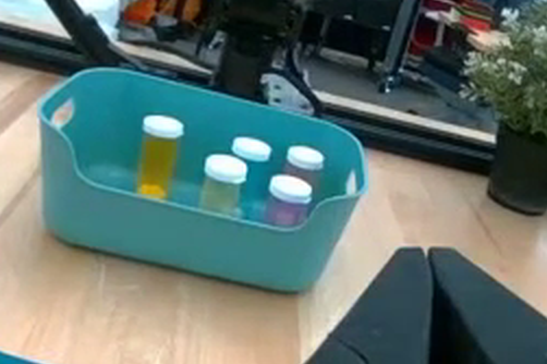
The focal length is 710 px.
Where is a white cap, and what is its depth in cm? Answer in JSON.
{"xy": [160, 127], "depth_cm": 47.8}
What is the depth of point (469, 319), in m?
0.08
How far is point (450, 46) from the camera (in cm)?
340.4
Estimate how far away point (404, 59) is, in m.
3.89
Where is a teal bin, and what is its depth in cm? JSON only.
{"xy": [105, 219], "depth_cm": 41.0}
